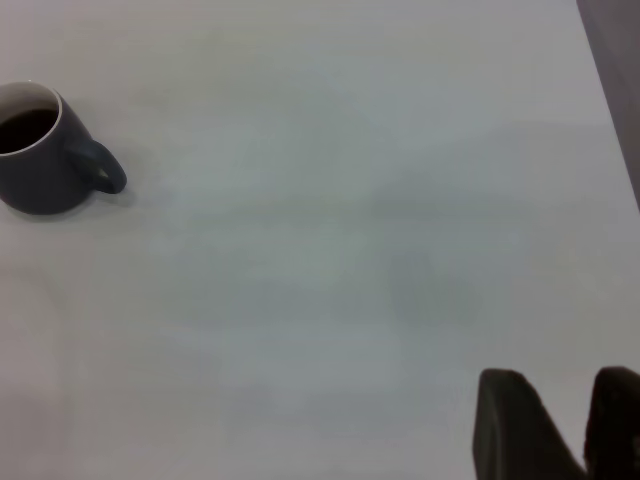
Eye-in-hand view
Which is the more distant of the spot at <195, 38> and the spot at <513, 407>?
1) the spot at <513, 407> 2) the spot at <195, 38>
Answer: 2
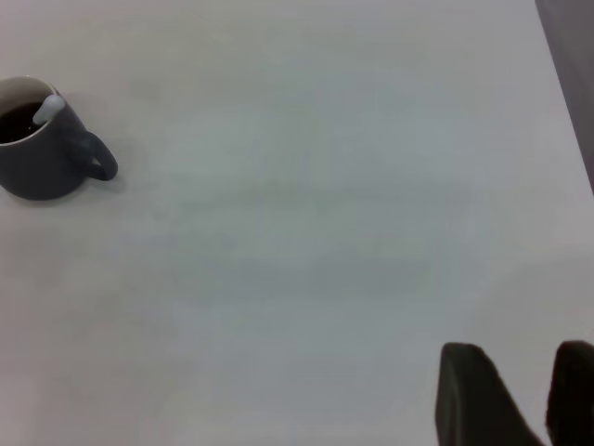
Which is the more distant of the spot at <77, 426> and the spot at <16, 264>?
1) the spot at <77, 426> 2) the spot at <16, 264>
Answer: 2
